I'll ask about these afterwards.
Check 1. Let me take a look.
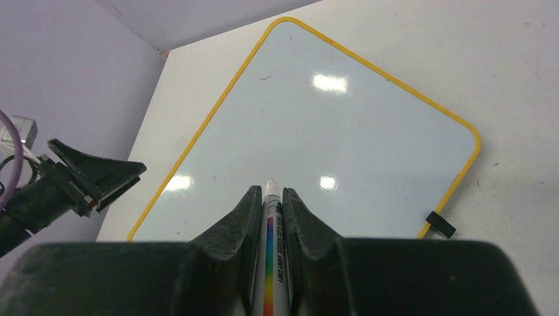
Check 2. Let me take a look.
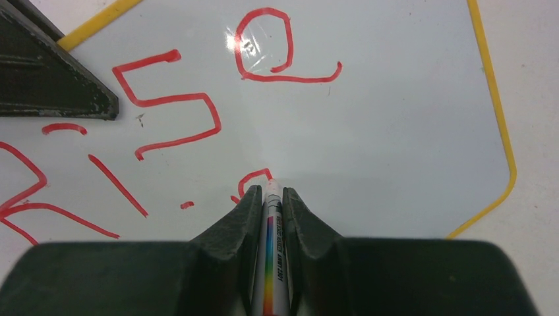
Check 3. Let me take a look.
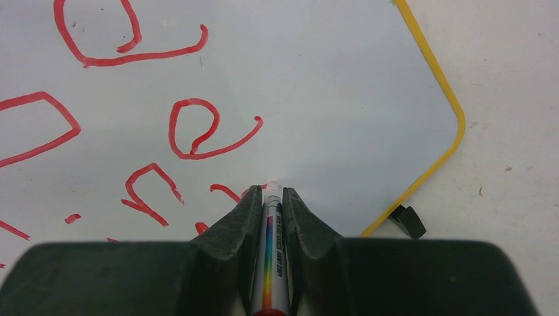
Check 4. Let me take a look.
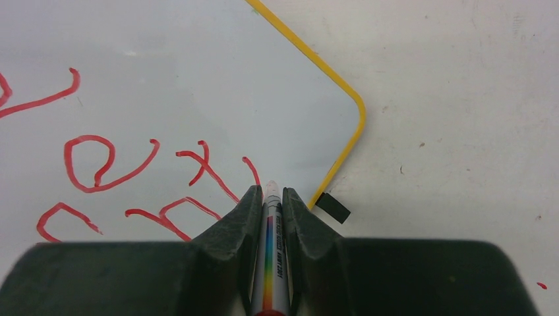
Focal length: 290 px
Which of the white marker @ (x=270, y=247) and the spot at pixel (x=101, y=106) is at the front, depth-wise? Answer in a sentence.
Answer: Depth-wise, of the white marker @ (x=270, y=247) and the spot at pixel (x=101, y=106), the nearer is the white marker @ (x=270, y=247).
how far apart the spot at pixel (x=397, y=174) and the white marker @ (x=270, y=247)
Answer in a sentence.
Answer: Going straight from the spot at pixel (x=397, y=174) to the white marker @ (x=270, y=247) covers 190 mm.
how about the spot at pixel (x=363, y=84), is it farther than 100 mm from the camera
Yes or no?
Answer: Yes.
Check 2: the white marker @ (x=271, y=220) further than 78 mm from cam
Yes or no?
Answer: Yes.
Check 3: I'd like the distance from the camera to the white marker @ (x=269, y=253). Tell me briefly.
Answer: The scene depth at the white marker @ (x=269, y=253) is 94 mm.
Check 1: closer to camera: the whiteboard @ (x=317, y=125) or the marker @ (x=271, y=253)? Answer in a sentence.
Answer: Looking at the whiteboard @ (x=317, y=125) and the marker @ (x=271, y=253), what sits nearer the lens is the marker.
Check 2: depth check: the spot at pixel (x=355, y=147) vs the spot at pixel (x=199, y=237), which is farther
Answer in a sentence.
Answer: Of the spot at pixel (x=355, y=147) and the spot at pixel (x=199, y=237), the camera is farther from the spot at pixel (x=355, y=147).
